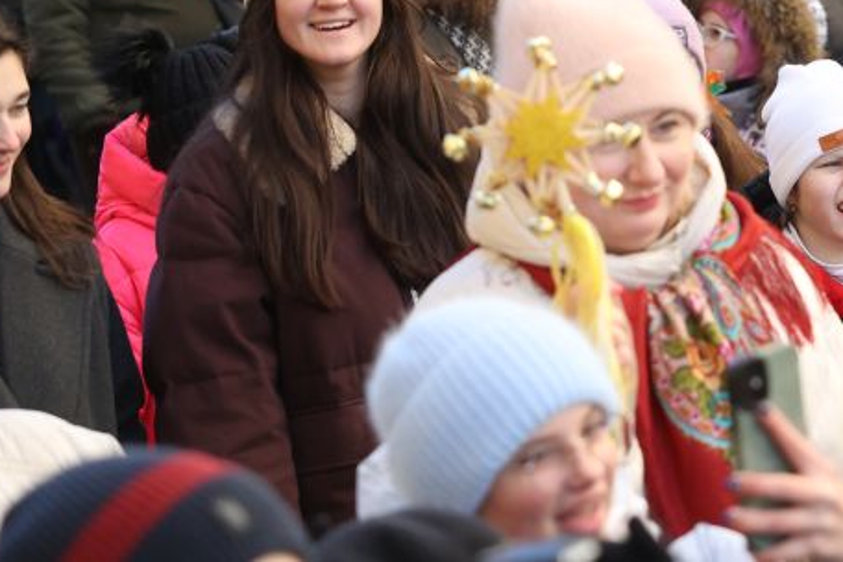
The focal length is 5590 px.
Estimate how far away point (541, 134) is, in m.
6.83
